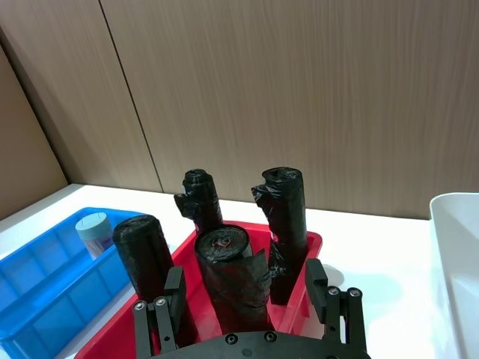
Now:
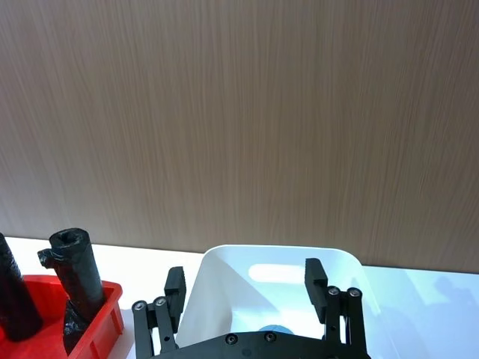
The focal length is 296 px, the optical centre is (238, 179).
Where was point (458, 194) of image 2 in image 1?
out of view
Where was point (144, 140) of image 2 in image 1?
[330, 84]
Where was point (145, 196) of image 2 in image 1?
[322, 150]
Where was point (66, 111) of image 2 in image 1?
[247, 62]
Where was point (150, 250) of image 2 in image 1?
[321, 211]
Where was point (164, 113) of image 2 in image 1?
[358, 48]
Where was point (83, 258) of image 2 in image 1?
[298, 196]
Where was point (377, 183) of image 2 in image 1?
out of view
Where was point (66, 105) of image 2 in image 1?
[247, 56]
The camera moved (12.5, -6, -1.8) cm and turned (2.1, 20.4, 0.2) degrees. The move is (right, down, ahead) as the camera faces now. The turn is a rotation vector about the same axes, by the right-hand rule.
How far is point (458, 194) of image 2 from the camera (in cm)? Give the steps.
Same point in image 1: out of view, so can't triangulate
Estimated depth: about 42.3 cm
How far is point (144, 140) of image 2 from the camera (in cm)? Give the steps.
Same point in image 1: (330, 84)
Lens distortion: small
Corrected for the turn = (330, 84) rotated by (-2.1, -20.4, -0.2) degrees = (221, 100)
Parallax in x = 221 - 144 = 77 px
Pixels from centre = 221 - 238 = -17 px
Depth = (focal length * move right - pixels from centre * move ahead) / parallax = (296 * 12.5 - (-17) * (-1.8)) / 77 = (3700 - 30.6) / 77 = 3669.4 / 77 = 47.7 cm
